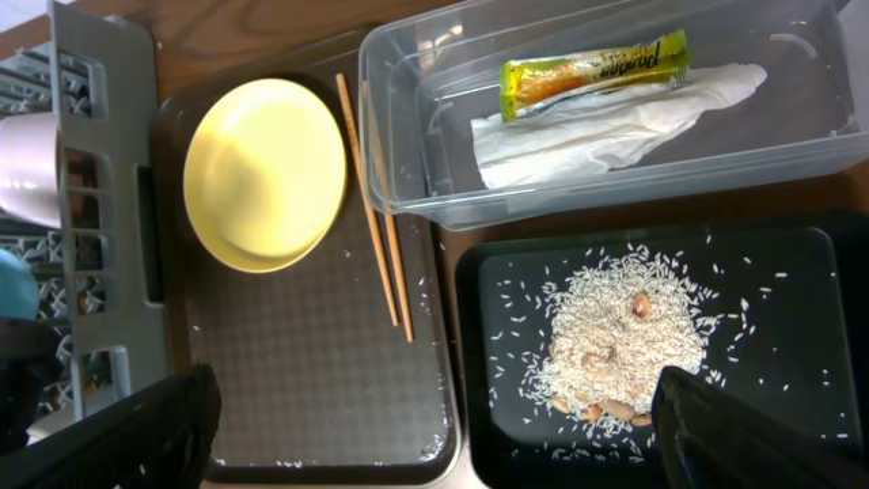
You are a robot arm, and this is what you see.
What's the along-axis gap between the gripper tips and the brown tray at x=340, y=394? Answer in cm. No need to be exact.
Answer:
24 centimetres
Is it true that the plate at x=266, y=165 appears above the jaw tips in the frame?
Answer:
yes
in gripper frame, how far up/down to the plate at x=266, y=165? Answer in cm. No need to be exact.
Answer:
4 centimetres down
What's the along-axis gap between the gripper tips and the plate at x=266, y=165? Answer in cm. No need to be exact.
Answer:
36 centimetres
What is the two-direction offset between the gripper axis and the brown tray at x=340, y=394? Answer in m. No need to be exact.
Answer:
0.09 metres to the left; 0.22 metres down
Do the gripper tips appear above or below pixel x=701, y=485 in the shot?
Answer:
above
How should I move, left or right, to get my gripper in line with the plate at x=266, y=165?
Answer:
left
